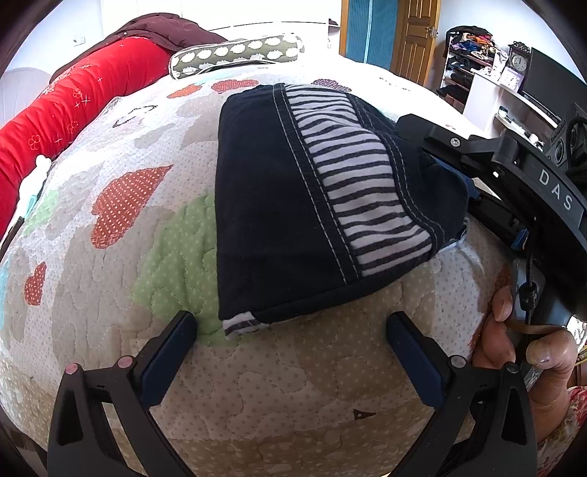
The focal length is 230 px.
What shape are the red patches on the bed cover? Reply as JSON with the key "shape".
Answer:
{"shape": "heart"}
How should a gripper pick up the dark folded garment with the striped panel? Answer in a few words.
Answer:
Pinch a fold of the fabric
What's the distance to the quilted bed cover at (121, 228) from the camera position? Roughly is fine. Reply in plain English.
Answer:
Roughly 133 millimetres from the viewpoint.
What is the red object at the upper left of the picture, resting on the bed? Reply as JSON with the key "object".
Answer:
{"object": "pillow"}
